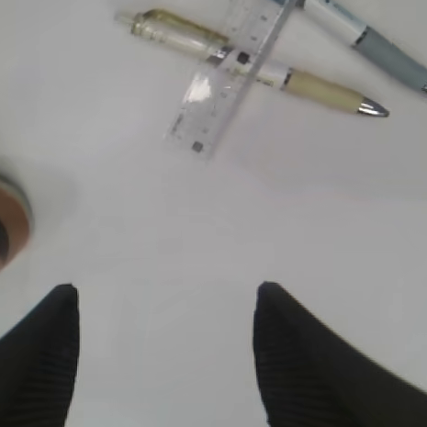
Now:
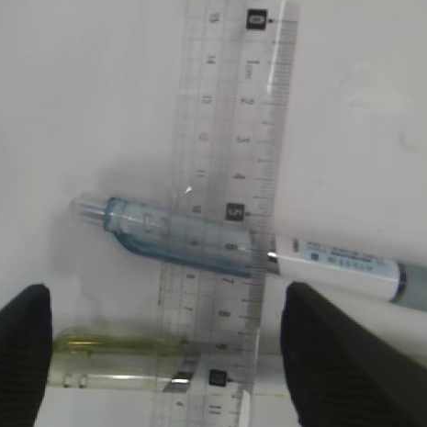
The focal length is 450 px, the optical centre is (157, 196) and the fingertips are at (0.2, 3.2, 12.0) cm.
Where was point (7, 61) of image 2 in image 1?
out of view
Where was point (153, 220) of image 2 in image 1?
out of view
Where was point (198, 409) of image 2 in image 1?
[225, 73]
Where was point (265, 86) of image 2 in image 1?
out of view
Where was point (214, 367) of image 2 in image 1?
[243, 50]
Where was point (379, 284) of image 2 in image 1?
[350, 33]
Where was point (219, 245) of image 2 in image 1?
out of view
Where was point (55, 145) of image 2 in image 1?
out of view
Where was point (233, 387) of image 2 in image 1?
[249, 65]
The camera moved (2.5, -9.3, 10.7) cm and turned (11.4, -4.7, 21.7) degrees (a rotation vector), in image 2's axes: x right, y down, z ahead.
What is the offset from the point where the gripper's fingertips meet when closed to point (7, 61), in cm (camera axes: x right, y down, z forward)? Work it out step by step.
Match in image 1: out of view, so can't triangulate
Depth ≈ 13.4 cm
Right of the camera = (x − centre x) × depth ÷ focal length = (7 − 157) × 13.4 ÷ 450 = -4.5 cm
Down from the camera = (y − centre y) × depth ÷ focal length = (61 − 196) × 13.4 ÷ 450 = -4.0 cm
From the fingertips = (right, down, depth) − fingertips = (-4.5, -4.0, 13.4) − (0.2, 3.2, 12.0) = (-4.7, -7.2, 1.4) cm
Is that point where the fingertips would close? no
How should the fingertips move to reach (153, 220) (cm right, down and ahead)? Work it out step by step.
Match in image 1: out of view, so can't triangulate
Depth ≈ 12.9 cm
Right of the camera = (x − centre x) × depth ÷ focal length = (153 − 157) × 12.9 ÷ 450 = -0.1 cm
Down from the camera = (y − centre y) × depth ÷ focal length = (220 − 196) × 12.9 ÷ 450 = 0.7 cm
From the fingertips = (right, down, depth) − fingertips = (-0.1, 0.7, 12.9) − (0.2, 3.2, 12.0) = (-0.3, -2.5, 0.9) cm
Is that point where the fingertips would close? no
